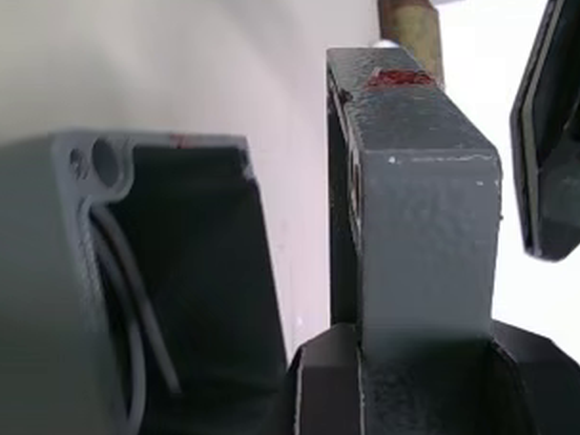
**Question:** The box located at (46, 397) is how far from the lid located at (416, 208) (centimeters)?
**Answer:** 6.0 cm

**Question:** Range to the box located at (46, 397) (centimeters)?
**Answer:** 10.6 cm

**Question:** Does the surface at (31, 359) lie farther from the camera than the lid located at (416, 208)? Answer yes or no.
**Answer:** yes

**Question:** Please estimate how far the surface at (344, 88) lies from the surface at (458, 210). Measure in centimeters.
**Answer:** 3.8 cm

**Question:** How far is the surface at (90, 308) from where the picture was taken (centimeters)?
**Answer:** 10.4 cm

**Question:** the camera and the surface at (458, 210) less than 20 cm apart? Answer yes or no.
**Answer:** yes

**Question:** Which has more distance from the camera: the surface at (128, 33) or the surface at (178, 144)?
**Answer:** the surface at (128, 33)

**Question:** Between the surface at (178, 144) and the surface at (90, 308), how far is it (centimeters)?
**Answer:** 5.0 cm

